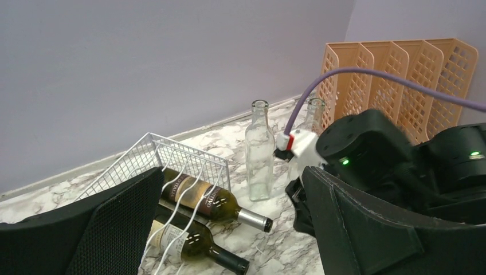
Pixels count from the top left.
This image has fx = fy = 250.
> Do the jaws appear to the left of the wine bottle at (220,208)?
No
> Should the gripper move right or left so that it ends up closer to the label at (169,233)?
Left
